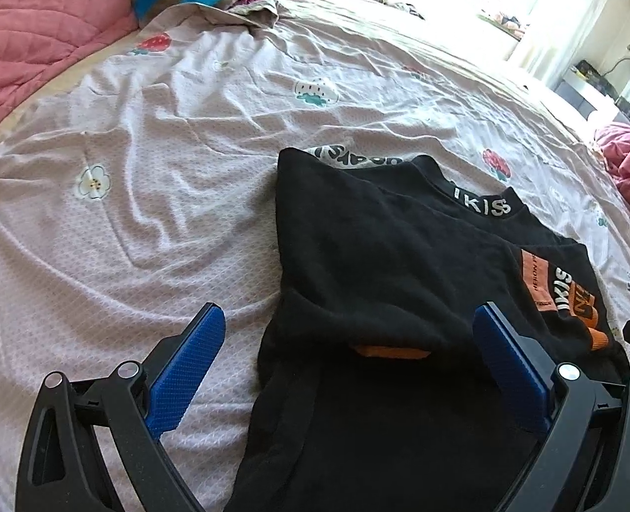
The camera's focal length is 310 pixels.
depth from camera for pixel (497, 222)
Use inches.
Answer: 11.2
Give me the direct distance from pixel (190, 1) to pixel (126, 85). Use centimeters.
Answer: 28.1
